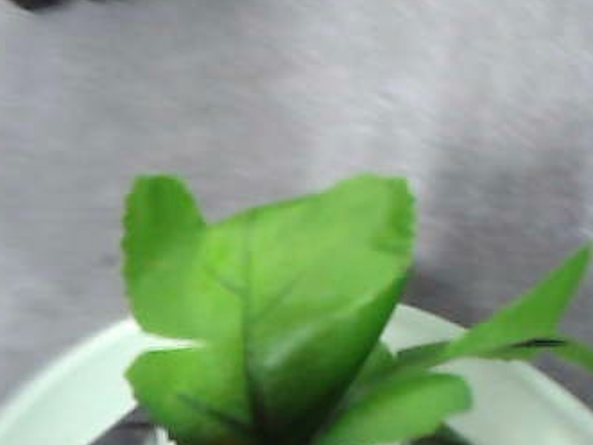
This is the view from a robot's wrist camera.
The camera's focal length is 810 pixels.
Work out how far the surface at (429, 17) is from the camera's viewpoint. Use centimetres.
20.7 centimetres or so.
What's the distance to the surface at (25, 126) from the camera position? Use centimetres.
It's 26.2 centimetres away.
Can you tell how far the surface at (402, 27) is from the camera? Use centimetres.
The depth is 21.0 centimetres.
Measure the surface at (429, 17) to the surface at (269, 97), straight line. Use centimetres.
4.7 centimetres
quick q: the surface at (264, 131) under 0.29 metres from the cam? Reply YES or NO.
YES
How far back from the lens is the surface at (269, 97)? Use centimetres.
Roughly 22.2 centimetres.
